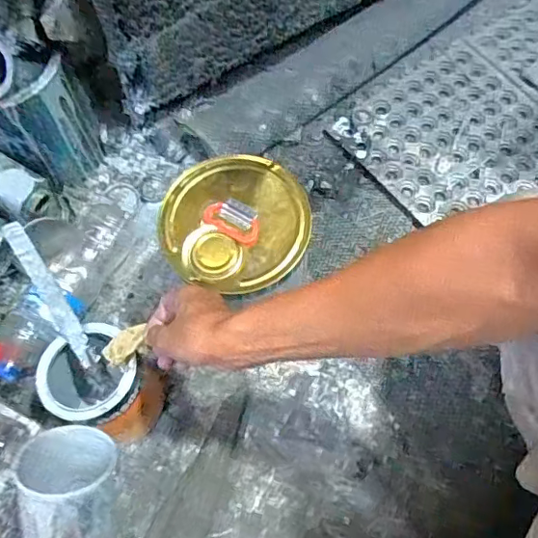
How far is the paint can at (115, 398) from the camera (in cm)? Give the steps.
Edge pixels: (34, 380), (166, 381)
Physical size ≈ 15.8 cm
Size in the image = √((166 - 34)² + (381 - 380)²) = 132 px
Focal length ≈ 540 px
Distance = focal length · physical size / size in the image = 540 · 15.8 / 132 = 64.6 cm
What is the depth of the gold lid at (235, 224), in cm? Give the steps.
Edge pixels: (157, 224), (312, 224)
Physical size ≈ 16.7 cm
Size in the image = 312 - 157 = 155 px
Distance = focal length · physical size / size in the image = 540 · 16.7 / 155 = 58.2 cm
